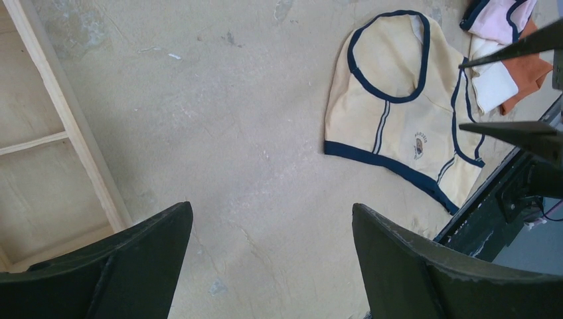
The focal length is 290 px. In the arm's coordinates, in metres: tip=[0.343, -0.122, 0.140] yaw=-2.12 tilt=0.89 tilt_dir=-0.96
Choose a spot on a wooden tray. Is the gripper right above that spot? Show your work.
Wooden tray: at (73, 126)
Going straight down, the gripper lands at: (214, 180)
Offset right in the picture ≈ -0.097 m
Offset up in the picture ≈ 0.043 m
Picture right, in the arm's axes = (cos(yaw), sin(yaw)) = (cos(-2.12), sin(-2.12)) = (-0.522, -0.853)
Picture up, in the arm's axes = (-sin(yaw), cos(yaw)) = (0.853, -0.522)
Move = offset right × picture right + offset up × picture up = -0.097 × (-0.522, -0.853) + 0.043 × (0.853, -0.522) = (0.087, 0.060) m
Goal = tip + move = (0.343, -0.122) + (0.087, 0.060) = (0.430, -0.062) m
Length of the move = √(0.087² + 0.060²) = 0.106 m
Lined up (within 0.02 m)? 0.106 ≥ 0.02, so no
